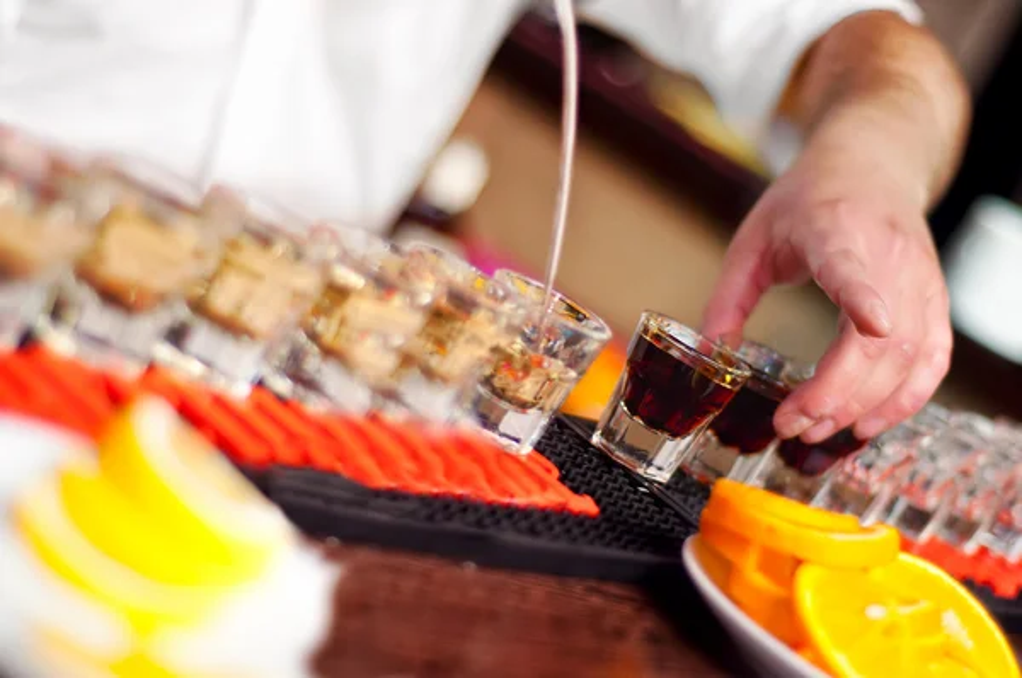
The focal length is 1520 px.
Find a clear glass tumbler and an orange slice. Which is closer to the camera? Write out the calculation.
Clear glass tumbler: at (132, 266), depth ≈ 47.0 cm
Orange slice: at (789, 534), depth ≈ 52.4 cm
Depths: 47.0 < 52.4
Closer: clear glass tumbler
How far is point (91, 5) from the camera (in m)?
0.647
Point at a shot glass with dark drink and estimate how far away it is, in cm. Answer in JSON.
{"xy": [666, 396], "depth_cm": 66.4}
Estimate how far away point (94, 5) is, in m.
0.647
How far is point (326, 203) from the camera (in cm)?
77.1
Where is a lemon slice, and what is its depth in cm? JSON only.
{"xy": [101, 566], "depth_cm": 36.7}
